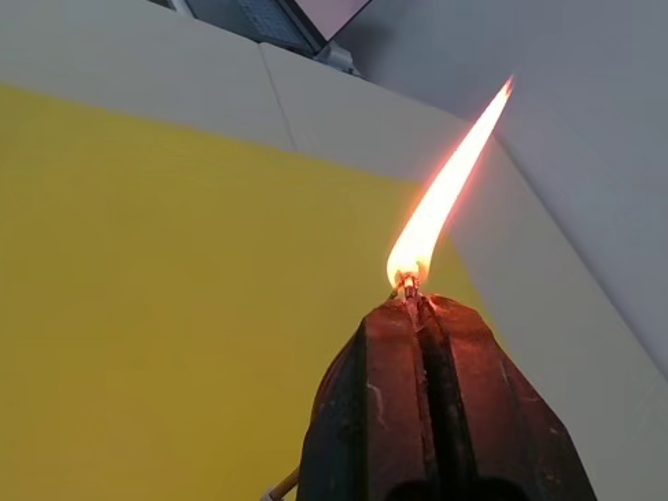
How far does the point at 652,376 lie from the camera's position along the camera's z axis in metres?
0.526

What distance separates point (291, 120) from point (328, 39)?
1.726 feet

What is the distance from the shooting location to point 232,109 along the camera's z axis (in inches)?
18.47

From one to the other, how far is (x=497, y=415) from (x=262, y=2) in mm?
1131

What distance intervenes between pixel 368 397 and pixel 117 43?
46.5cm

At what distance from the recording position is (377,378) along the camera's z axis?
0.223ft

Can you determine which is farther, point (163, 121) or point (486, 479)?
point (163, 121)

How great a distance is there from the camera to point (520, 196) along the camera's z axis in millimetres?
679

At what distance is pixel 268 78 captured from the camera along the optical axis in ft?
1.780

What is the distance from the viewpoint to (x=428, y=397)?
0.072 m

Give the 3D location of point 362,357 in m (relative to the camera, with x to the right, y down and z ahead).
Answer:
(0.004, 0.015, 0.072)

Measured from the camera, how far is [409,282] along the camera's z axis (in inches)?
4.04

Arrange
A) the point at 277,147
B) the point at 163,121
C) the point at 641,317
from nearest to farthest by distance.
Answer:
1. the point at 163,121
2. the point at 277,147
3. the point at 641,317

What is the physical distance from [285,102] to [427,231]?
1.456ft

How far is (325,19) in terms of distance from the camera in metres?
0.991

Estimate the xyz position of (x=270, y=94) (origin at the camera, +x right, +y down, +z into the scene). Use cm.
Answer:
(-6.2, -15.2, 52.4)

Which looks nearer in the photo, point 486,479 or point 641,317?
point 486,479

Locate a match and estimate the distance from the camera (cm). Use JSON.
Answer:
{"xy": [406, 286], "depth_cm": 10.2}
